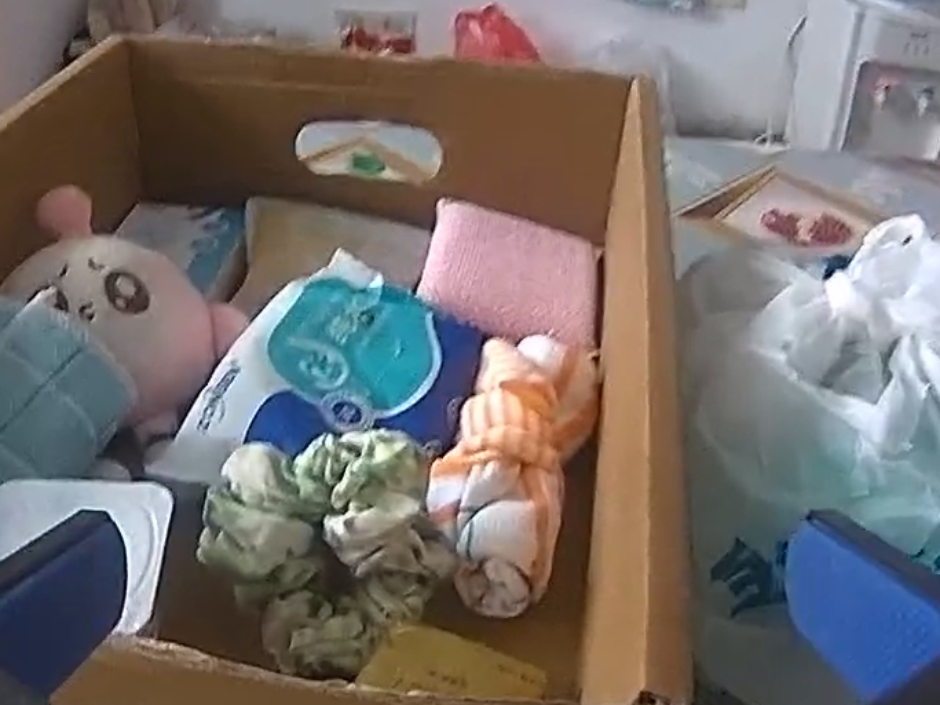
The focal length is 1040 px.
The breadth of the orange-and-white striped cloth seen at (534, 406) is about 4.6 centimetres.
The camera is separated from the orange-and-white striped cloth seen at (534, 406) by 40.1 centimetres.
